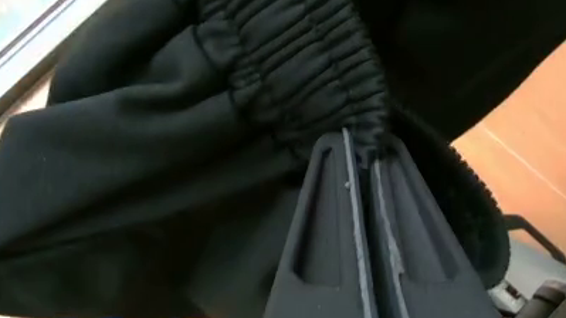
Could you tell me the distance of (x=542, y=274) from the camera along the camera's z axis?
35.18 inches

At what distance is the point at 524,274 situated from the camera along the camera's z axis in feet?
2.950

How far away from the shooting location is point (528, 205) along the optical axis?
117.0 cm

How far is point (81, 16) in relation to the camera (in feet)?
4.175

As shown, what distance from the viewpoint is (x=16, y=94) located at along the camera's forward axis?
1.279m

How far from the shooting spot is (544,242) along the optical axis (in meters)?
0.942

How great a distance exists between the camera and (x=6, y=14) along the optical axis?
3.945ft

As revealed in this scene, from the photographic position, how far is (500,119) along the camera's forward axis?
1.213 m

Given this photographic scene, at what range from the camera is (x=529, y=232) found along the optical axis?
94.3 centimetres
